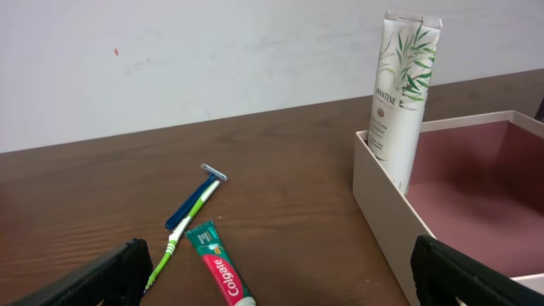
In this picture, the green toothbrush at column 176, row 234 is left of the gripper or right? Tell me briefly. Confirmed: left.
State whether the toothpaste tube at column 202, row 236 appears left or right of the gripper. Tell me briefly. I'm going with left.
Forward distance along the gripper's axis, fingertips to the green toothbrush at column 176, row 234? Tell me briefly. Something like 17.6 centimetres.
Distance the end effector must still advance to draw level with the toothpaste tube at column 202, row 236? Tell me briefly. 16.9 centimetres from the fingertips.
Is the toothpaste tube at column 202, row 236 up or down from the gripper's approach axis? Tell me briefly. Move down.
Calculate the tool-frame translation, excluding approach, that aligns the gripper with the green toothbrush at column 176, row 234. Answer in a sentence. It's 11.4 centimetres to the left and 15.4 centimetres down in the gripper's frame.
